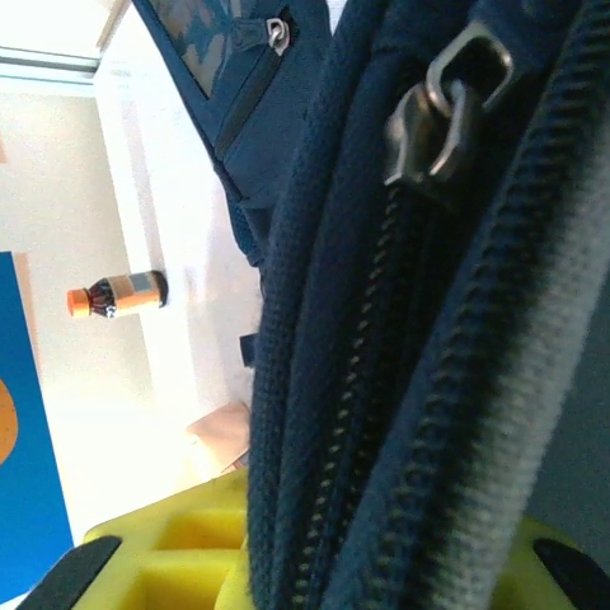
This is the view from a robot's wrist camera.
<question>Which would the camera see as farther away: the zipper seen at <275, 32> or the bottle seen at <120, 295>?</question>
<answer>The bottle</answer>
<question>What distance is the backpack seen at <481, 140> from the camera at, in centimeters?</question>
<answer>5.9 cm</answer>
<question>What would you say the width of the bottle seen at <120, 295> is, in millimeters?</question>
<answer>40 mm</answer>
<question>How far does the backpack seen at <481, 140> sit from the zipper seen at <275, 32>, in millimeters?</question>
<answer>181 mm</answer>
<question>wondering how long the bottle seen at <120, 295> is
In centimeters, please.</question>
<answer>10.4 cm</answer>
